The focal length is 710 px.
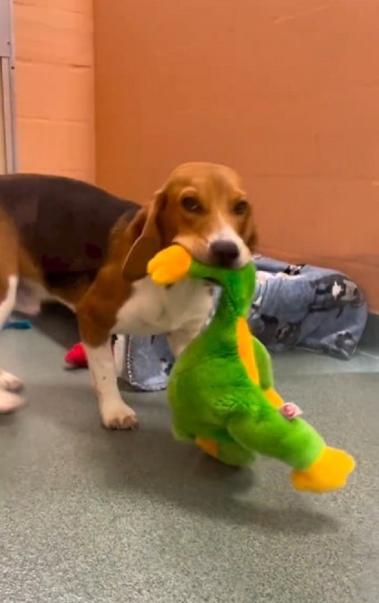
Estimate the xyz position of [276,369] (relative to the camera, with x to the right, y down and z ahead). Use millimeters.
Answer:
(265, 208, 2172)

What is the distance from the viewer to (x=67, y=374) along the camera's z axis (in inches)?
83.1

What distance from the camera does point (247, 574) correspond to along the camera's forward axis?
1066 millimetres

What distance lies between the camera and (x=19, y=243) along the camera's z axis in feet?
6.12

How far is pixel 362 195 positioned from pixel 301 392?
76cm

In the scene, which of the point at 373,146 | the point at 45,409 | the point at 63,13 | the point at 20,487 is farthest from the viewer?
the point at 63,13

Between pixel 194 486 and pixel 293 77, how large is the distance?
166 cm

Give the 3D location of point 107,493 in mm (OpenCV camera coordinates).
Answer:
(-154, 359, 1331)

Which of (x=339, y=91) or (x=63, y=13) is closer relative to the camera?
(x=339, y=91)

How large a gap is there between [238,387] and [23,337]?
1485 millimetres

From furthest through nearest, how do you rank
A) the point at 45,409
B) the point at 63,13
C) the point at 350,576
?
the point at 63,13 > the point at 45,409 > the point at 350,576

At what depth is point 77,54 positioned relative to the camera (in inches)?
140

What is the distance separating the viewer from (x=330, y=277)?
236 cm

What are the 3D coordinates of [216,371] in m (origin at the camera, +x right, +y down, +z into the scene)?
(0.05, 0.13, 1.30)

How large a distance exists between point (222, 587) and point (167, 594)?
8 cm

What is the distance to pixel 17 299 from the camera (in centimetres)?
194

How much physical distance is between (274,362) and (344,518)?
1.03m

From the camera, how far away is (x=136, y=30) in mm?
3328

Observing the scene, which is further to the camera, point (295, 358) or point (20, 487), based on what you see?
point (295, 358)

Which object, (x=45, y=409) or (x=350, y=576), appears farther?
(x=45, y=409)

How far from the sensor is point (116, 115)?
138 inches

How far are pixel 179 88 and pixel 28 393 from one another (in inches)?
66.7

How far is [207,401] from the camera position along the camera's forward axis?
1295 millimetres
